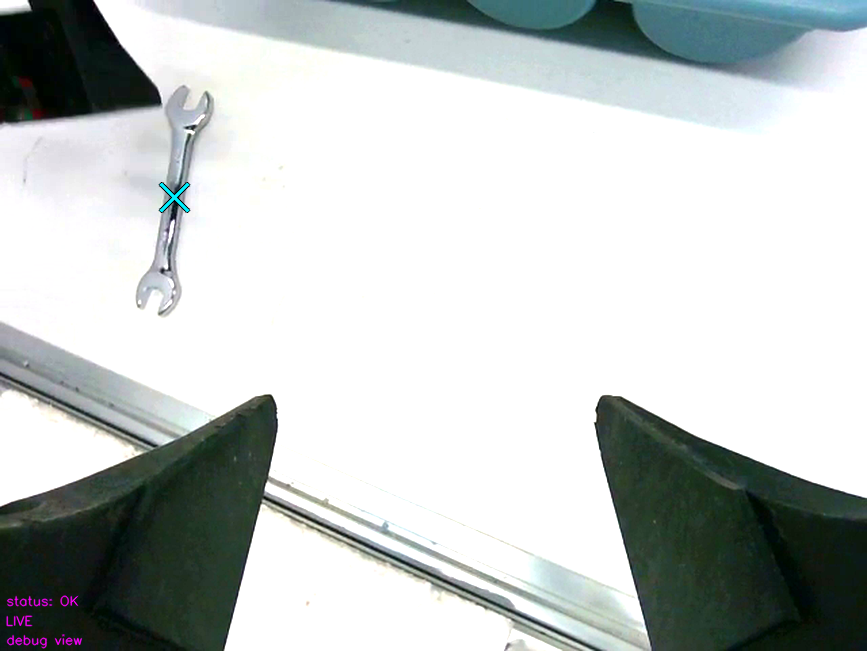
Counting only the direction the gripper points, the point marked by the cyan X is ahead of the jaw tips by 10.4 in.
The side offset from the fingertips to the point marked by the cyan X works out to 7.8 in left.
